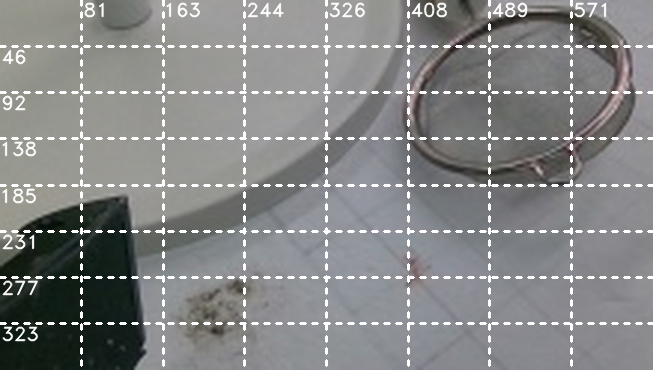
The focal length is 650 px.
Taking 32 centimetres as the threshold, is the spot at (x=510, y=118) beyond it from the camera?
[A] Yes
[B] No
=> [B] No
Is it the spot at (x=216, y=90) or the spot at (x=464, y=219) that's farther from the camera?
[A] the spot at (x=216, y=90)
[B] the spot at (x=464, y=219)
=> [A] the spot at (x=216, y=90)
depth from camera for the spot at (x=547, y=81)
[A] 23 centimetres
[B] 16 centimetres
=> [A] 23 centimetres
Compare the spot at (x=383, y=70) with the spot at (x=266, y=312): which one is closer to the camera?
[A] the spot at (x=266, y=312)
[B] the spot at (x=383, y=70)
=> [A] the spot at (x=266, y=312)
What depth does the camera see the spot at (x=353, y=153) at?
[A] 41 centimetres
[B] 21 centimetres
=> [B] 21 centimetres
